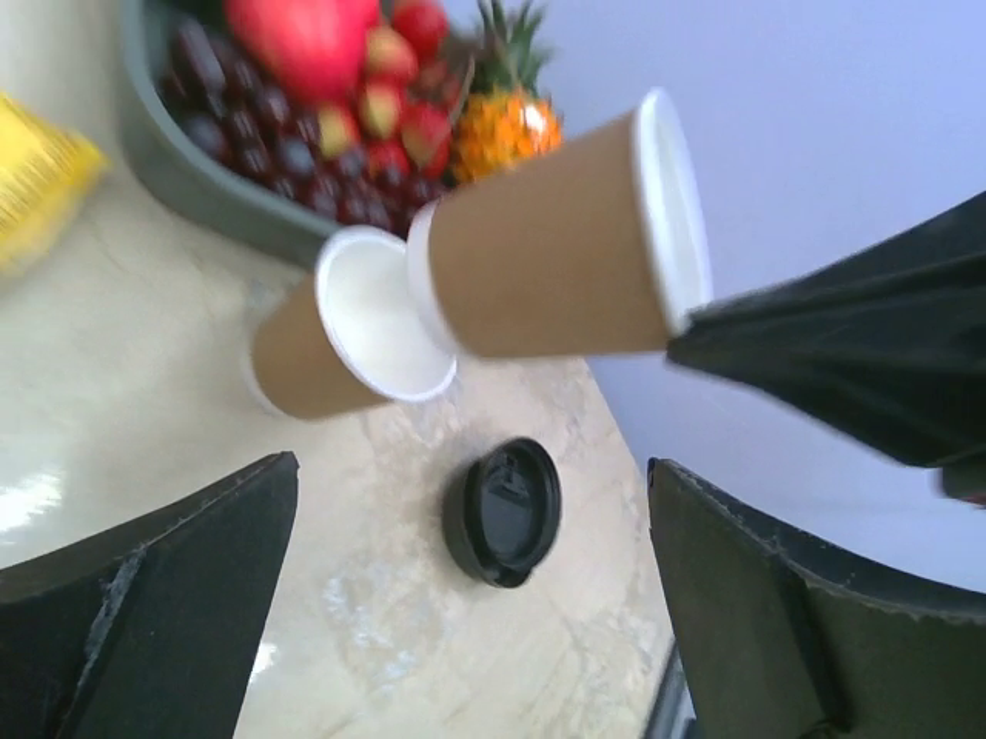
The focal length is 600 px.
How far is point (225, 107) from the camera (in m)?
0.31
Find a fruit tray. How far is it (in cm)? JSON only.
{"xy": [179, 176], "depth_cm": 28.2}
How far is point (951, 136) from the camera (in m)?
0.48
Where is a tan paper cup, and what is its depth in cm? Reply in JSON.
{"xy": [570, 254], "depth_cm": 17.3}
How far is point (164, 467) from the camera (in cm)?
27.7
